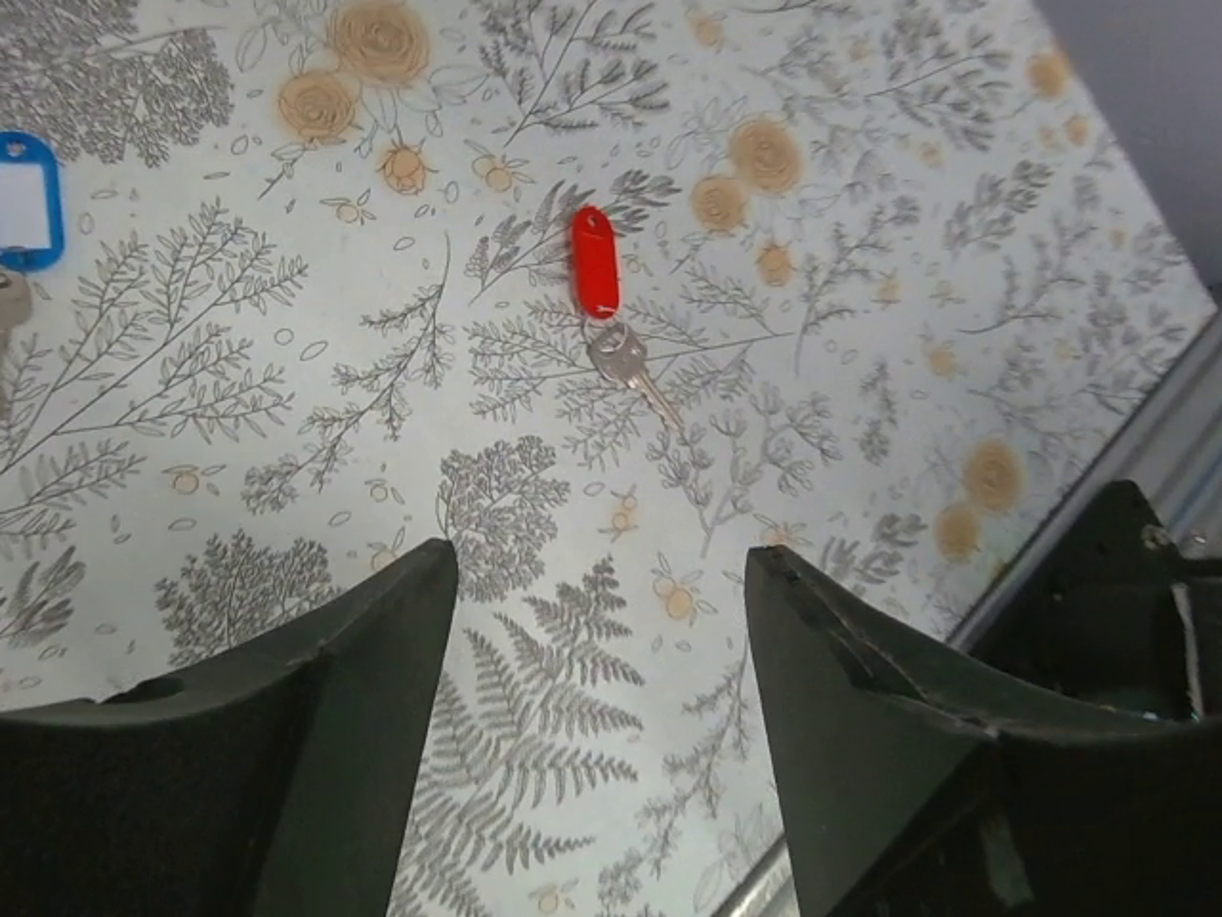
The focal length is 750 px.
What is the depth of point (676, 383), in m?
0.329
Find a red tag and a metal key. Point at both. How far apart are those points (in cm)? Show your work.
Red tag: at (596, 266), depth: about 31.4 cm
Metal key: at (617, 352), depth: about 31.9 cm
Difference across the image: about 3.7 cm
Depth difference = 31.9 - 31.4 = 0.5 cm
Total distance = sqrt(difference across the image^2 + depth difference^2) = sqrt(3.7^2 + 0.5^2) = 3.7 cm
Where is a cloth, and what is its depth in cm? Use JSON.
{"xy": [298, 362], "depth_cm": 27.3}
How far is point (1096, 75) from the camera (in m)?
0.495
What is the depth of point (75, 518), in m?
0.241
